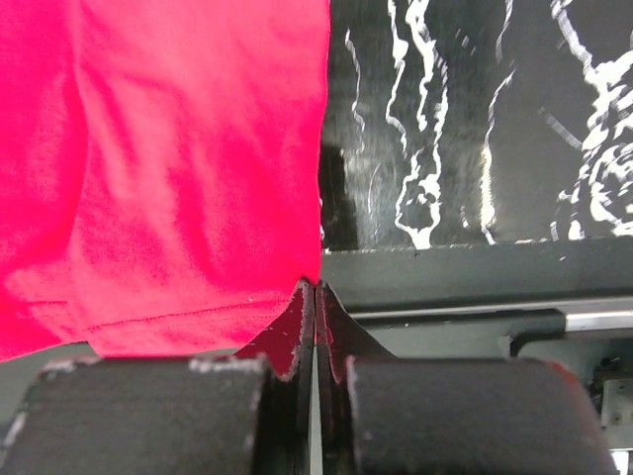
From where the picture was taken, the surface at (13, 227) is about 17.8 cm away.
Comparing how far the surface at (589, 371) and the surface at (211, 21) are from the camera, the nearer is the surface at (211, 21).
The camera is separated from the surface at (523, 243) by 21.3 cm.
